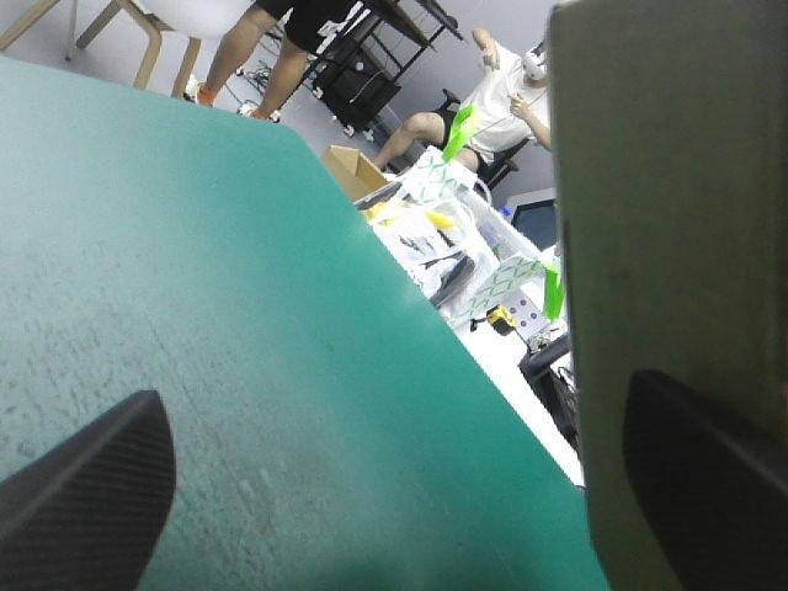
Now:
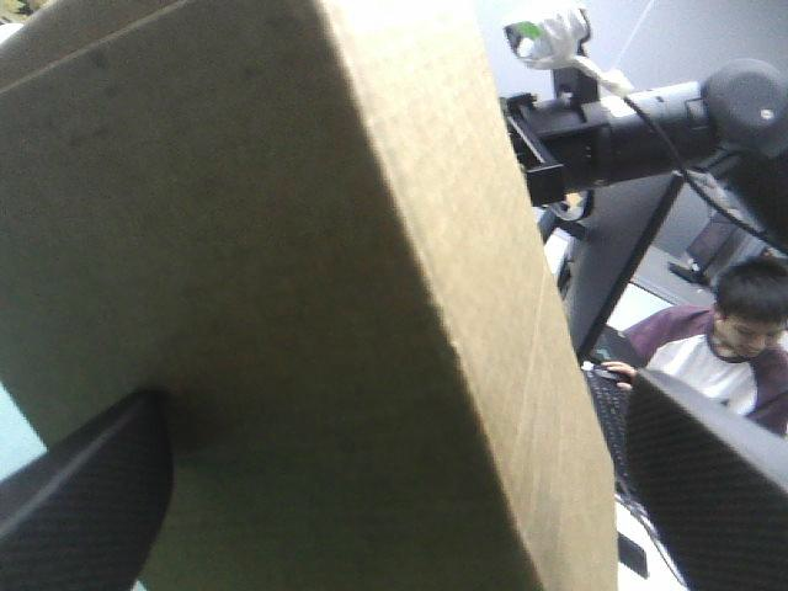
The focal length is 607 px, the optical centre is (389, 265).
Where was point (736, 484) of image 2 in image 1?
on the gripper
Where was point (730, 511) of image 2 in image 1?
on the gripper
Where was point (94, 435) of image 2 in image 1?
on the gripper
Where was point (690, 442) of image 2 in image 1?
on the gripper
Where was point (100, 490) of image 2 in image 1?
on the gripper
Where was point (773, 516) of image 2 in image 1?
on the gripper
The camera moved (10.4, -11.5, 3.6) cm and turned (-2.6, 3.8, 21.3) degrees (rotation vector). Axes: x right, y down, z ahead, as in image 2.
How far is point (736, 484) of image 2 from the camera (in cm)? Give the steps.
In image 1: it moves with the camera, so can't triangulate
Depth ≈ 8.6 cm
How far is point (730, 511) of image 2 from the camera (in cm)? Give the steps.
In image 1: it moves with the camera, so can't triangulate
Depth ≈ 8.8 cm
